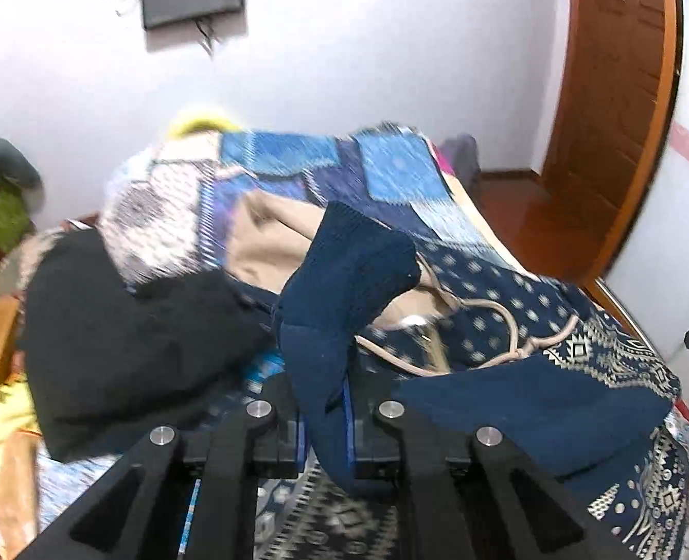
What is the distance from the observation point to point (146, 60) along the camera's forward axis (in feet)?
2.707

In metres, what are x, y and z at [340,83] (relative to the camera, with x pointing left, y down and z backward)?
(0.008, -0.852, -1.191)

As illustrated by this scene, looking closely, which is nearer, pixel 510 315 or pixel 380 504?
pixel 380 504

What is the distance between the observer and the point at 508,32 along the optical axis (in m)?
1.166

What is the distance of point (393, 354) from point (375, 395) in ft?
0.658

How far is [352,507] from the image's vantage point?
0.194 meters

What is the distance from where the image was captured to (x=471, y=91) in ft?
4.550

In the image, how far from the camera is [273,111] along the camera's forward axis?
1.190 meters

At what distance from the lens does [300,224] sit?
0.337m

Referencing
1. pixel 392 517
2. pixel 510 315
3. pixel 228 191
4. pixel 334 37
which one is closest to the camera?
pixel 392 517

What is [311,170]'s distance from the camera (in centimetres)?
57.9

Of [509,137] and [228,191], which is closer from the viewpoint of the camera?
[228,191]

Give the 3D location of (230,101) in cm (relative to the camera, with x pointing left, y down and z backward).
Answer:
(46.1, -73.2, -108.8)

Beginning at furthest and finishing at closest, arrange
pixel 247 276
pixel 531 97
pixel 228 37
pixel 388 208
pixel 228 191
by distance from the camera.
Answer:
pixel 531 97 > pixel 228 37 > pixel 388 208 > pixel 228 191 > pixel 247 276

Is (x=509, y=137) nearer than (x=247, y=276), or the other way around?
(x=247, y=276)

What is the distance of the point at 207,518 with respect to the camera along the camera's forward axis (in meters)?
0.041

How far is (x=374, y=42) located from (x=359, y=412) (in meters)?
1.478

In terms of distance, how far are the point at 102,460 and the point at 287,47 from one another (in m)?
1.379

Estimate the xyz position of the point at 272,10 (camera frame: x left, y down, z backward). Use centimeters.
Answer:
(26.3, -104.5, -87.2)

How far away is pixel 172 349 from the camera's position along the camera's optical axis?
253mm

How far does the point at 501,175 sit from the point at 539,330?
1974mm

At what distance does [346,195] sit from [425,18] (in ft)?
3.945

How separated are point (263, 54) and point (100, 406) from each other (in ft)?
4.237
